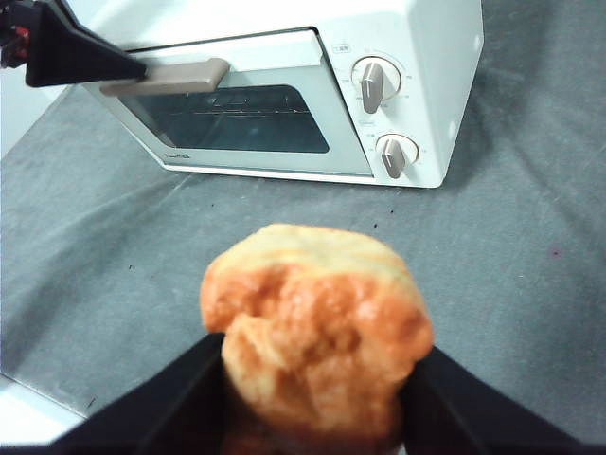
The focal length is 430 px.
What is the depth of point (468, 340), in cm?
33.3
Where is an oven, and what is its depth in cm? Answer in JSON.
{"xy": [426, 57], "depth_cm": 29.9}
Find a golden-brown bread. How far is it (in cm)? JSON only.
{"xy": [312, 285], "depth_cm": 8.3}
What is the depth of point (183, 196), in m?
0.558
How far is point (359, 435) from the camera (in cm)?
8.5
